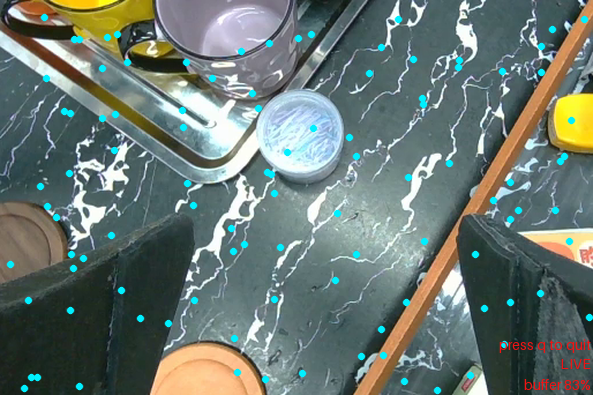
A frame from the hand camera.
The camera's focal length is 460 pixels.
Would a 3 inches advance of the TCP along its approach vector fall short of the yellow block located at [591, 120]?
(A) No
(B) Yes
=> B
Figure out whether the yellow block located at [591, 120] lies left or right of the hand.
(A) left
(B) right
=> B
